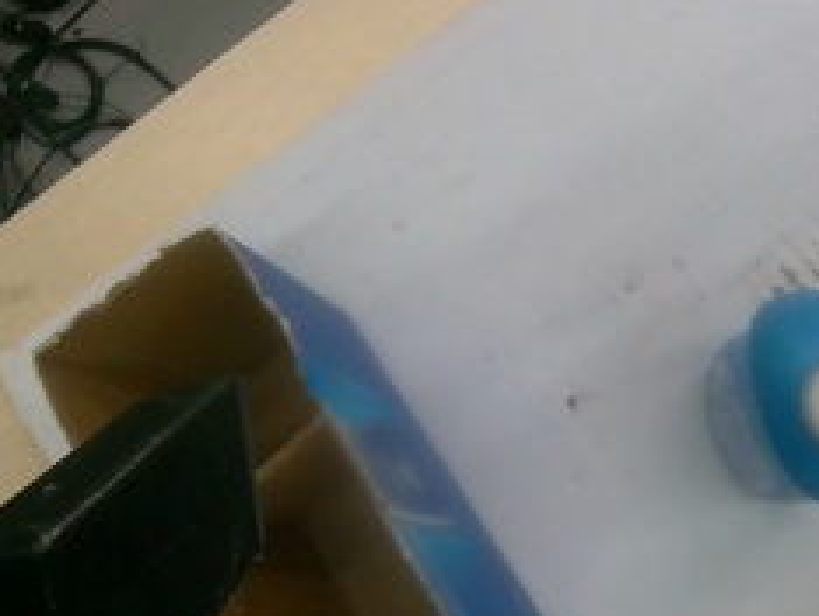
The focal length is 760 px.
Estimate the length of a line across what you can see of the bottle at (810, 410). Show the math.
Physical size: about 7.8 cm
Edges: (810, 292), (810, 498)
Size in pixels = 498 - 292 = 206 px
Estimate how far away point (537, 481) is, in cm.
44.6
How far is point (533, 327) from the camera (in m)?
0.456
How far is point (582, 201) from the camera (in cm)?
46.1
